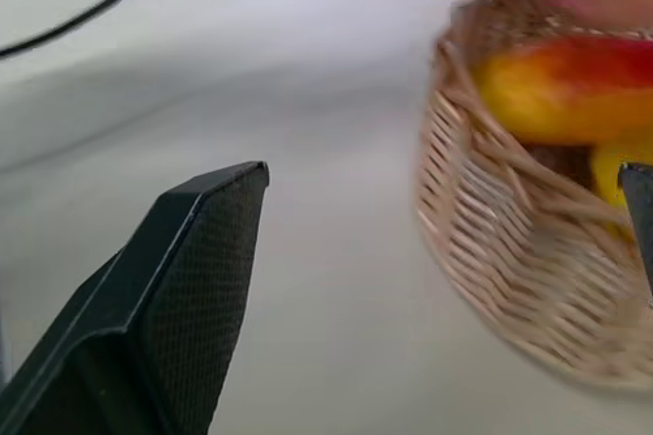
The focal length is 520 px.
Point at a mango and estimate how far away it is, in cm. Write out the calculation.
Pixel: (579, 89)
Edges: (581, 35), (581, 144)
Size in the image = 144 - 35 = 109 px
True size ≈ 4.9 cm
Distance = focal length × true size / size in the image = 520 × 4.9 / 109 = 23.4 cm
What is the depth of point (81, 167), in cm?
26.7
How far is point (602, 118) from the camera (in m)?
0.22
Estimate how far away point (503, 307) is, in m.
0.21
